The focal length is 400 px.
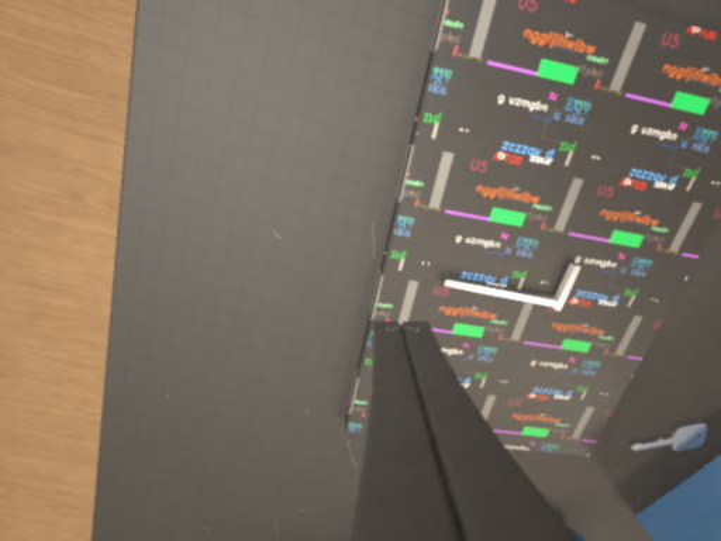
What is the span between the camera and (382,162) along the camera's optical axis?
194 mm

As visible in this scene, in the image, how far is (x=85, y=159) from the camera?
999 mm

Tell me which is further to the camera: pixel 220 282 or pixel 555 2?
pixel 220 282

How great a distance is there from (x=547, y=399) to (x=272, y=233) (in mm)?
191

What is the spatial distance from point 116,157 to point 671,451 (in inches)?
45.94

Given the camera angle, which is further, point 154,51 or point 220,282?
point 220,282

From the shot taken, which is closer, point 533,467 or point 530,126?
point 530,126

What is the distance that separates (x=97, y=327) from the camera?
1.183 m

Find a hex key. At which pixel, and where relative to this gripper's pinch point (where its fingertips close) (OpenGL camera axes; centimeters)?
(518,293), offset (7.3, 0.7, -10.5)

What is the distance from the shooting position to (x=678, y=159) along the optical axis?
192 millimetres

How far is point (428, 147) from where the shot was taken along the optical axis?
18.3 centimetres

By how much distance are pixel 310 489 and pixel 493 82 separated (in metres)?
0.270

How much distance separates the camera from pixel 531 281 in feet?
0.700

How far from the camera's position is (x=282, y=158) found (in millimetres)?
190

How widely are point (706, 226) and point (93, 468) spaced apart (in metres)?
1.767

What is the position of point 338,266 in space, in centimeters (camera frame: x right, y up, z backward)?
(-1.2, 0.2, -21.4)

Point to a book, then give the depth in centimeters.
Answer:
(544, 192), 19.5 centimeters

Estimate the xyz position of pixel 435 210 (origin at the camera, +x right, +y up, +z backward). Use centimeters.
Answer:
(3.6, 2.9, -19.5)

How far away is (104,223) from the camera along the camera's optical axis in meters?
1.064
